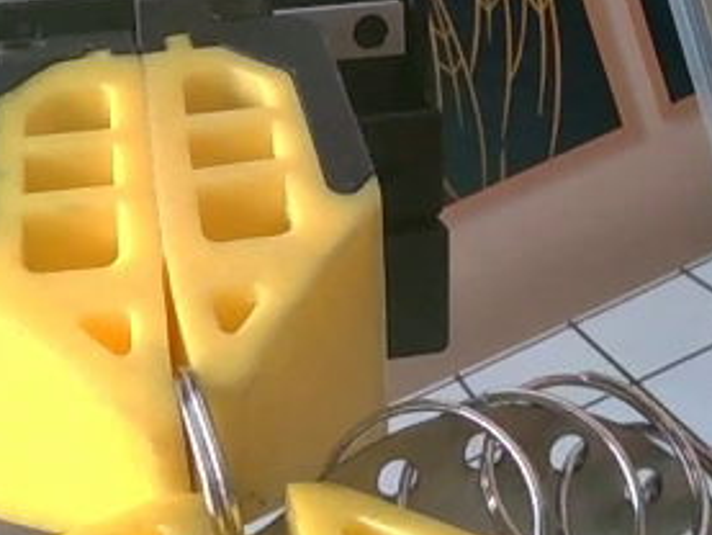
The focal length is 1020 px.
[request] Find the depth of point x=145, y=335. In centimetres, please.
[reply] 9.8 cm.
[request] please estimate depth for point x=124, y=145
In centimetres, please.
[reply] 11.9 cm.
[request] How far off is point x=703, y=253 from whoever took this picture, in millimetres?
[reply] 928 mm.
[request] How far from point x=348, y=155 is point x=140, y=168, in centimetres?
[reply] 2.4 cm.
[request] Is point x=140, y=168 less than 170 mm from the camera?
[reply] Yep.
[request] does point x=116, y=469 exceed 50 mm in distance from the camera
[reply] Yep.
